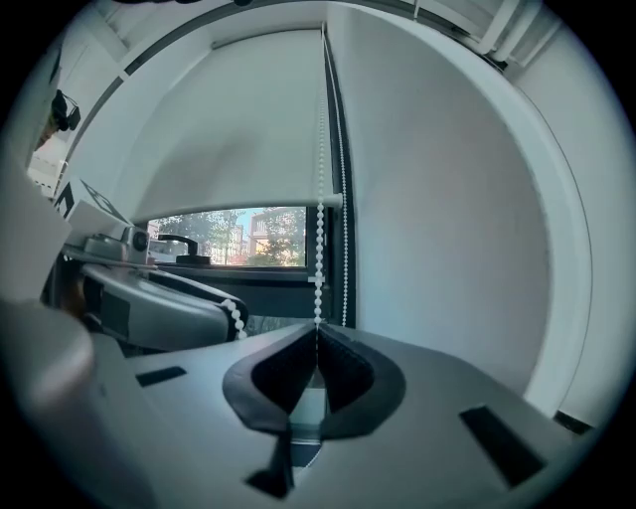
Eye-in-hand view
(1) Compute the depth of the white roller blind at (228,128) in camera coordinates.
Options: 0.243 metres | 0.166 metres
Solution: 0.243 metres
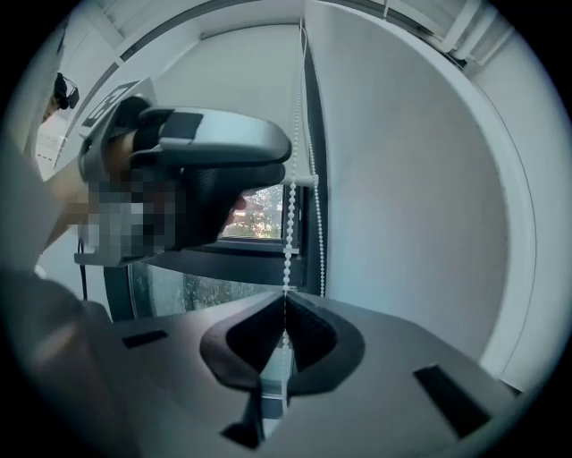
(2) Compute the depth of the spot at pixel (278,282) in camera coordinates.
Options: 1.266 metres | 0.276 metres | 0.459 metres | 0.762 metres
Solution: 0.276 metres
